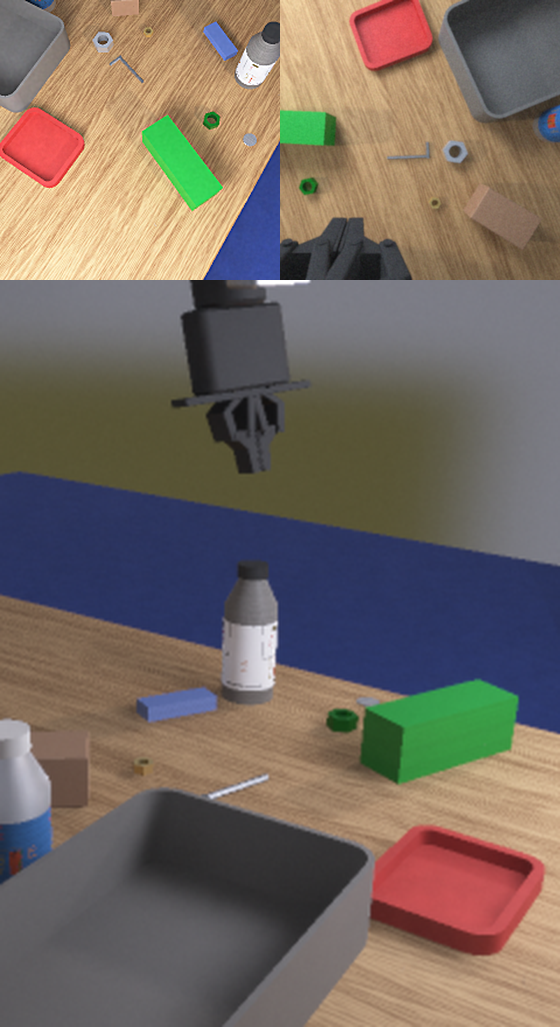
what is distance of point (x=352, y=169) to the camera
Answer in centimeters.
37.9
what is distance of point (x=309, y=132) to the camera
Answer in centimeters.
32.6
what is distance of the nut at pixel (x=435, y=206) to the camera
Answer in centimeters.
37.7
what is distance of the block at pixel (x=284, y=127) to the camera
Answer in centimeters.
32.4
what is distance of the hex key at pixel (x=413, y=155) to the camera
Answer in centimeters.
38.1
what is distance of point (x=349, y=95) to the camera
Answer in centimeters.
38.4
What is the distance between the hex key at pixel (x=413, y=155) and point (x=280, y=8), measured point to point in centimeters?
34.9
